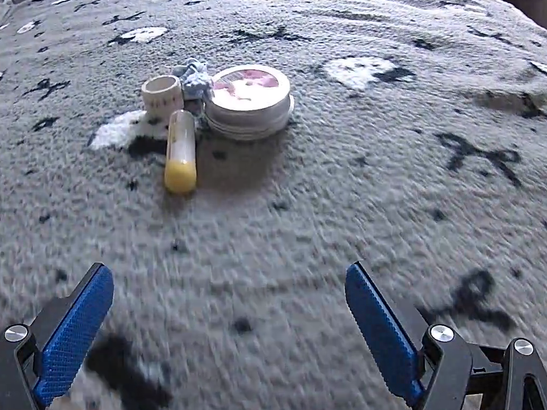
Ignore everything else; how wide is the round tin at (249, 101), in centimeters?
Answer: 6.5 cm
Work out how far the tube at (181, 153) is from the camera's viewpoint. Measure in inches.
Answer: 8.3 in
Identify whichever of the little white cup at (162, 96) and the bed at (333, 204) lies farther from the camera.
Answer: The little white cup
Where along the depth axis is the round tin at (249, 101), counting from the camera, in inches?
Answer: 8.8 in
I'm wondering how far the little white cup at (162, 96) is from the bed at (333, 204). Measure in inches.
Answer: 6.1 in
